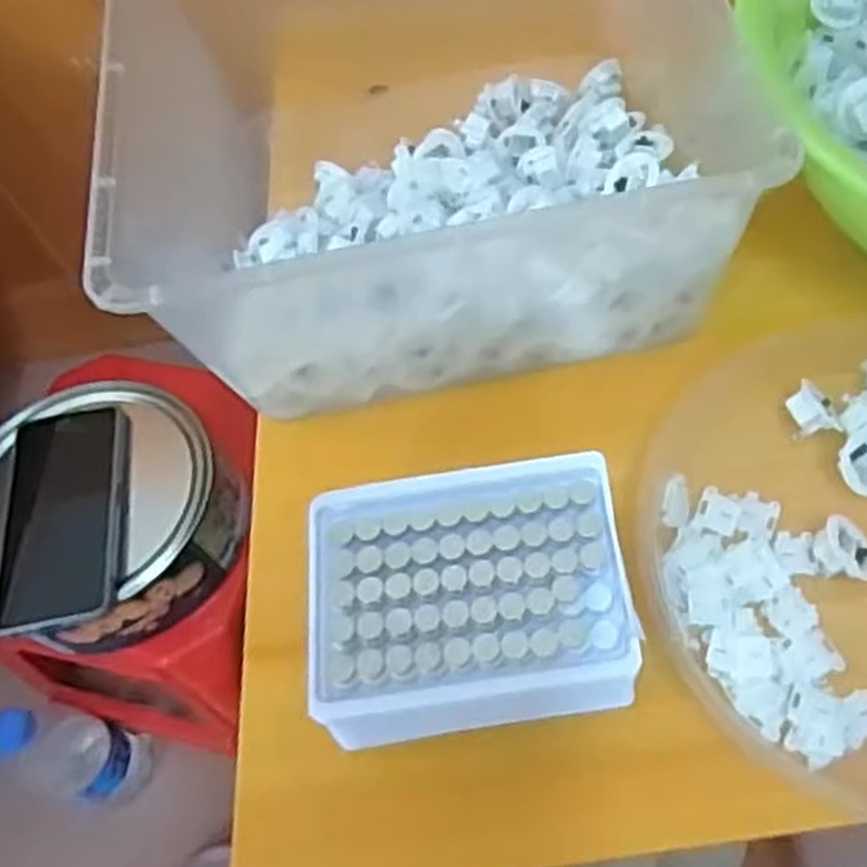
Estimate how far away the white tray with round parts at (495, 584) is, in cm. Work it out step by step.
Endpoints: (307, 626), (627, 575)
Real span: about 14.1 cm
Span in pixels = sqrt((627 - 307)^2 + (626 - 575)^2) = 324 px
Focal length: about 930 px
Depth = focal length * real span / span in pixels = 930 * 14.1 / 324 = 40.5 cm
